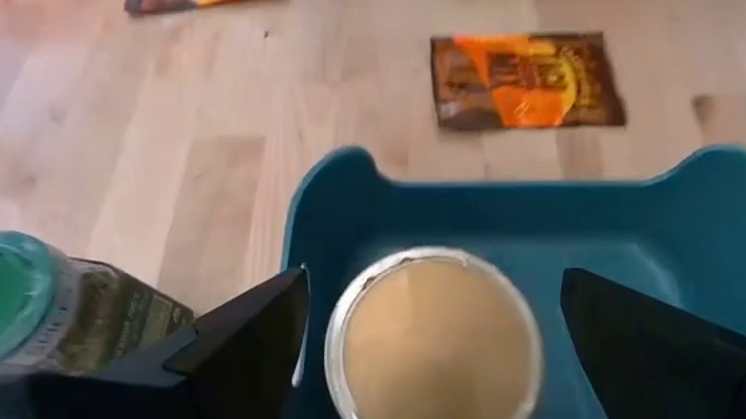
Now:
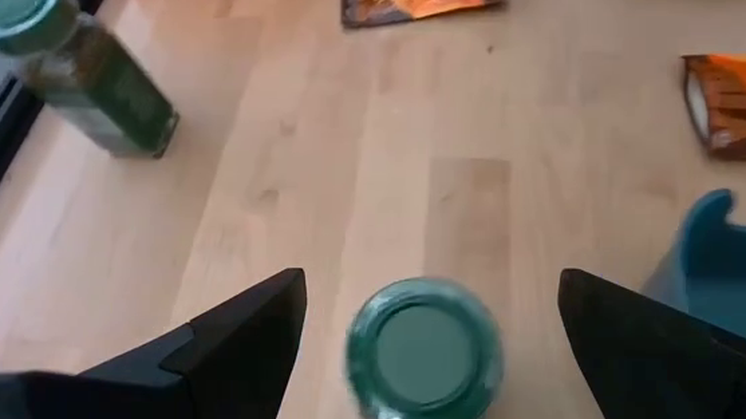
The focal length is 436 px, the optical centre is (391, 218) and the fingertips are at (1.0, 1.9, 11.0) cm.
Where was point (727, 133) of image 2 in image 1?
[453, 105]
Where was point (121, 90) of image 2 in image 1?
out of view
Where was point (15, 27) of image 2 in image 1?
out of view
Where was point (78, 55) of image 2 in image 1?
out of view
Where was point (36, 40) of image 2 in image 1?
out of view
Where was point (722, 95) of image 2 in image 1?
[453, 72]
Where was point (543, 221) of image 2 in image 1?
[286, 192]
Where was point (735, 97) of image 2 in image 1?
[464, 73]
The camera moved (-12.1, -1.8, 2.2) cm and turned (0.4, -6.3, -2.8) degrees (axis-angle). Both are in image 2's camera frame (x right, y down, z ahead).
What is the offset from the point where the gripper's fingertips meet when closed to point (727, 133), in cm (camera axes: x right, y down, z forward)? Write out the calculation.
Match in image 1: (453, 105)
Lens distortion: small
Without the rotation = (453, 105) rotated by (-0.4, 6.3, 2.8) degrees = (508, 110)
Shift in x = 508 - 727 = -219 px
Pixels from centre = 508 - 391 = 117 px
Depth = (focal length * move right - pixels from centre * move ahead) / shift = (436 * (-12.1) - 117 * 2.2) / (-219) = (-5275.6 - 257.4) / (-219) = -5533 / (-219) = 25.3 cm
Right of the camera ≈ 19.8 cm
Down from the camera ≈ -5.0 cm
From the fingertips = (right, down, depth) - fingertips = (19.8, -5.0, 25.3) - (1.0, 1.9, 11.0) = (18.8, -6.9, 14.3) cm
Would the fingertips close on that exact spot? no
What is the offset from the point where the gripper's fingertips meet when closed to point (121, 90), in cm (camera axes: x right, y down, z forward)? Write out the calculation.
Match in image 1: out of view, so can't triangulate
Depth ≈ 25.3 cm
Right of the camera ≈ -15.9 cm
Down from the camera ≈ -7.5 cm
From the fingertips = (right, down, depth) - fingertips = (-15.9, -7.5, 25.3) - (1.0, 1.9, 11.0) = (-16.9, -9.4, 14.3) cm
Would the fingertips close on that exact spot? no
